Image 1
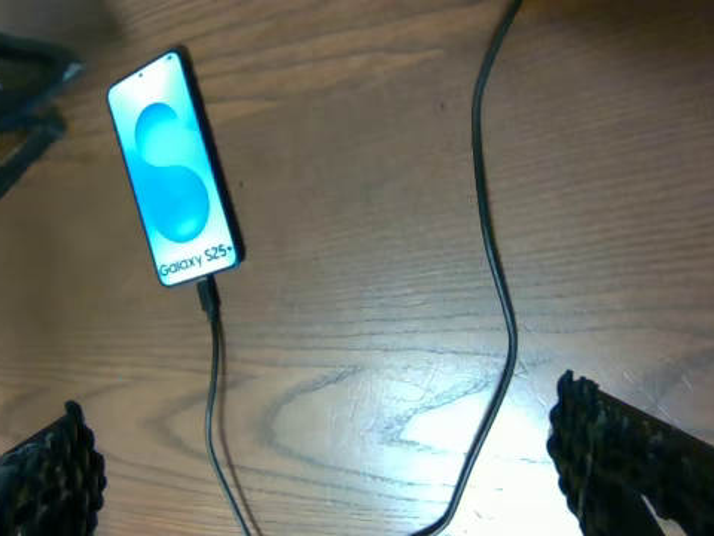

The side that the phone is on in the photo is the left.
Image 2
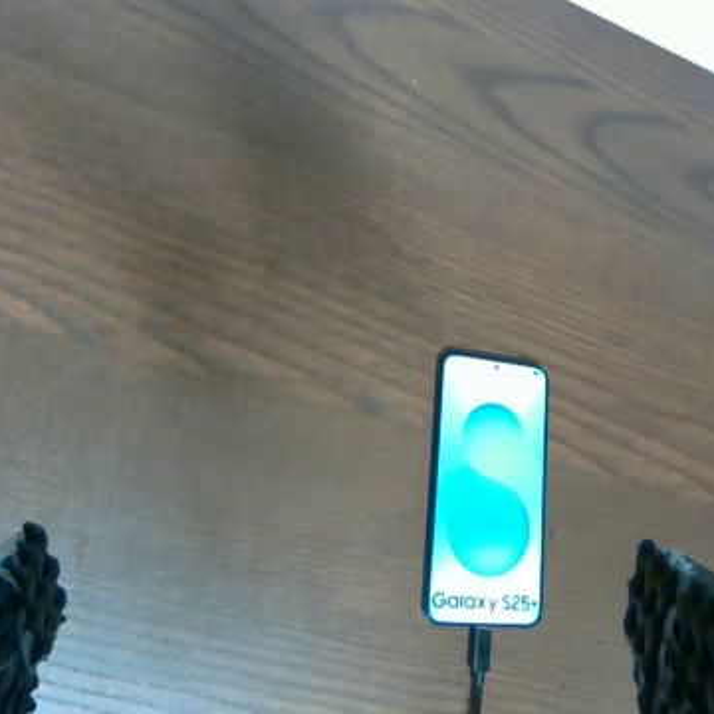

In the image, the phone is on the right.
